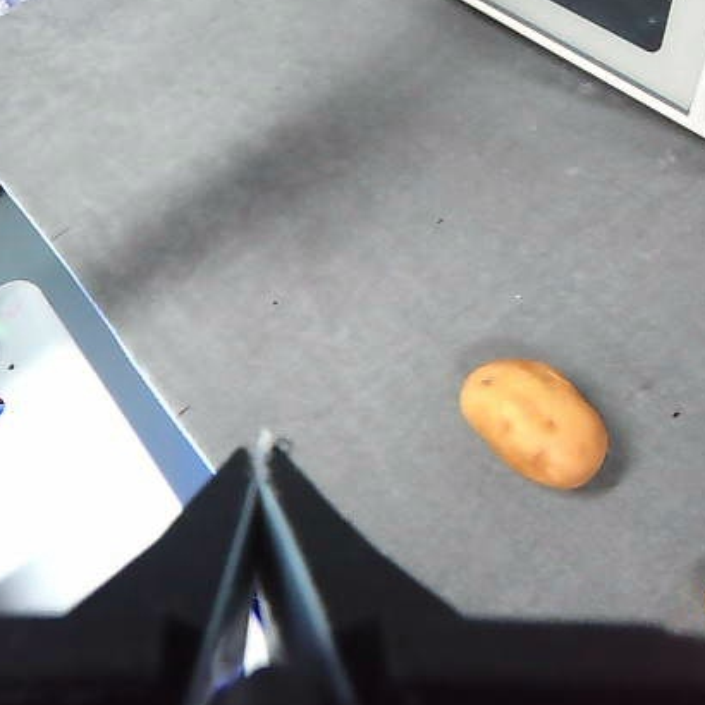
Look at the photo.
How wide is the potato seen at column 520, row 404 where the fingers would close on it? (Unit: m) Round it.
0.06 m.

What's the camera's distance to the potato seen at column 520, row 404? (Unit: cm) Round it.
46 cm.

